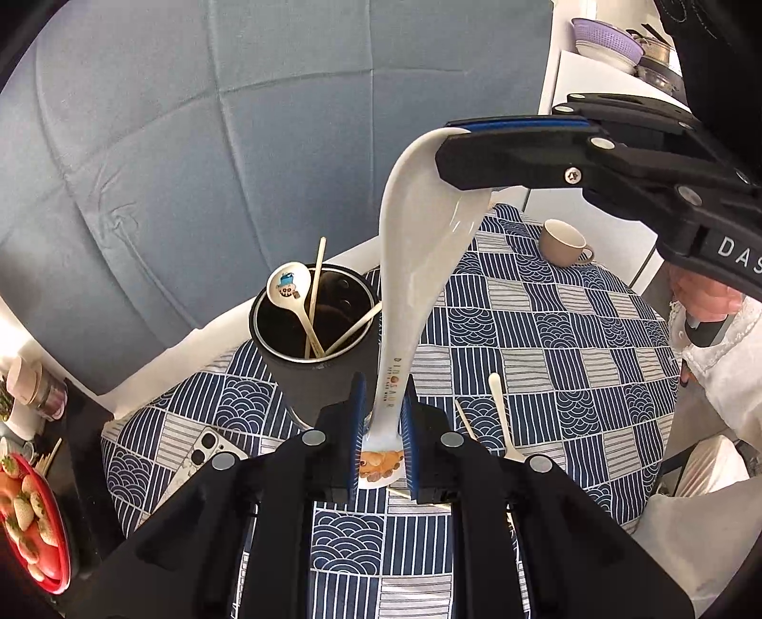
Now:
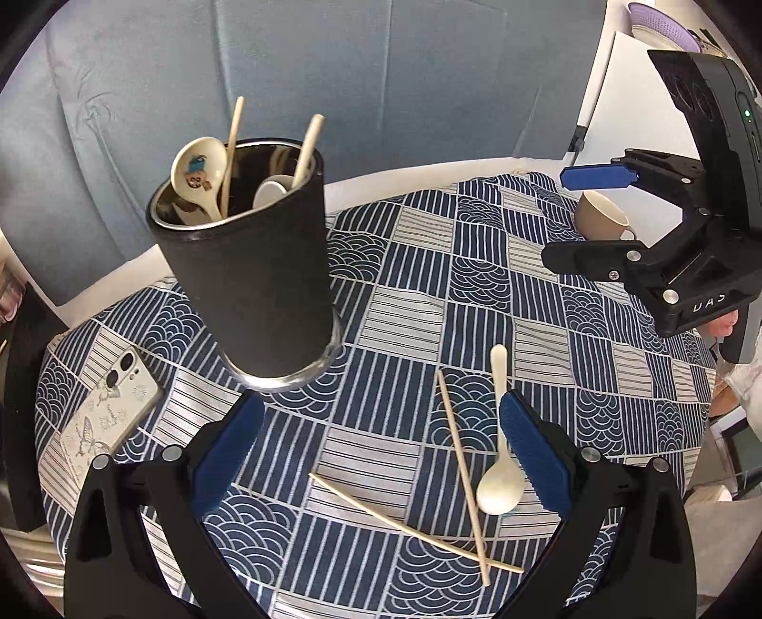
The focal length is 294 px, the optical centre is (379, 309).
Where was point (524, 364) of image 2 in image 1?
[514, 383]
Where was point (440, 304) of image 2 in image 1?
[446, 351]
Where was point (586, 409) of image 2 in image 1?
[565, 405]
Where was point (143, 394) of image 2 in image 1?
hidden
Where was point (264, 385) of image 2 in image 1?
hidden
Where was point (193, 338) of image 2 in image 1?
[265, 412]
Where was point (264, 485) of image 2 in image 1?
[355, 505]
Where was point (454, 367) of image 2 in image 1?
[465, 395]
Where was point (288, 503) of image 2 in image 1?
[375, 512]
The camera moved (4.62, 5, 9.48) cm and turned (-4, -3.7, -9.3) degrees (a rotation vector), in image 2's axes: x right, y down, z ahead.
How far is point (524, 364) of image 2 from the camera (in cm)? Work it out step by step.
Same point in image 1: (514, 383)
Lens distortion: too large to triangulate
Depth ≈ 25.6 cm
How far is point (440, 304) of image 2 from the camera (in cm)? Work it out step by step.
Same point in image 1: (446, 351)
Lens distortion: small
Corrected for the turn = (446, 351) rotated by (4, 3.7, 9.3) degrees = (459, 343)
Shift in y = 343 - 304 = 39 px
Pixels from centre = 343 - 309 = 34 px
Depth = (focal length · move down - pixels from centre · move ahead) / shift = (294 · 5 - 34 · 9.48) / 39 = (1470 - 322.32) / 39 = 1147.68 / 39 = 29.4 cm
